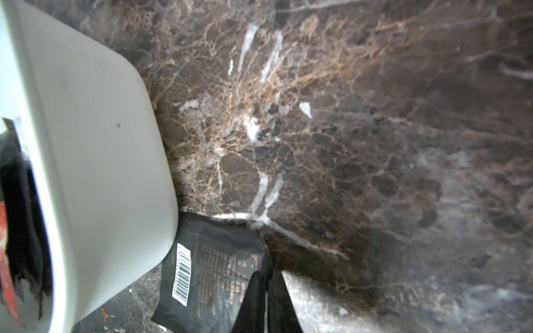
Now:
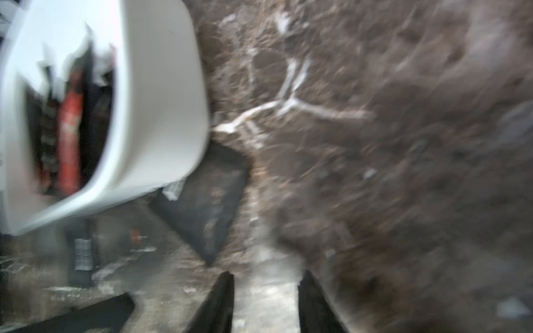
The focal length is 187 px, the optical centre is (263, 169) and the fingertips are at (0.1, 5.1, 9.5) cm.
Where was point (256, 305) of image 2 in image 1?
out of view
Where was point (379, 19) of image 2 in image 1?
[354, 159]
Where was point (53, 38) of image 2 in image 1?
out of view
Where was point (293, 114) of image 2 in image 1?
[267, 232]
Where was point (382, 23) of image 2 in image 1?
[357, 164]
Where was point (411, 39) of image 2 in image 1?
[384, 191]
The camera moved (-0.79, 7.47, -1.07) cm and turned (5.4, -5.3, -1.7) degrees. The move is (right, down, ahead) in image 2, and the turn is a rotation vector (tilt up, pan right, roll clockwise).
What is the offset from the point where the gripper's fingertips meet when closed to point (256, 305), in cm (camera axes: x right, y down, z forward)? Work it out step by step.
Same point in image 1: out of view, so can't triangulate
Depth by eye ~ 12.3 cm
Right of the camera ~ -0.5 cm
Down from the camera ~ 8.3 cm
From the fingertips = (right, down, depth) - fingertips = (-0.5, 8.3, 12.3) - (0.1, 5.1, 9.5) = (-0.6, 3.2, 2.8) cm
If I closed now, would that point be between the fingertips? no
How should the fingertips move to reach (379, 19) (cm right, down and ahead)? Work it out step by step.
Same point in image 1: (354, 159)
Lens distortion: small
Without the rotation = (354, 159) rotated by (-5.4, 5.3, 1.7) degrees = (376, 180)
Disparity in y = 180 - 19 = 161 px
Pixels from centre = 180 - 169 = 11 px
Depth = (focal length * move down - pixels from centre * move ahead) / disparity = (187 * 7.47 - 11 * (-1.07)) / 161 = (1396.89 - (-11.77)) / 161 = 1408.66 / 161 = 8.7 cm
Right of the camera ~ 5.5 cm
Down from the camera ~ -6.6 cm
From the fingertips = (right, down, depth) - fingertips = (5.5, -6.6, 8.7) - (0.1, 5.1, 9.5) = (5.4, -11.7, -0.8) cm
If I closed now, would that point be between the fingertips? no
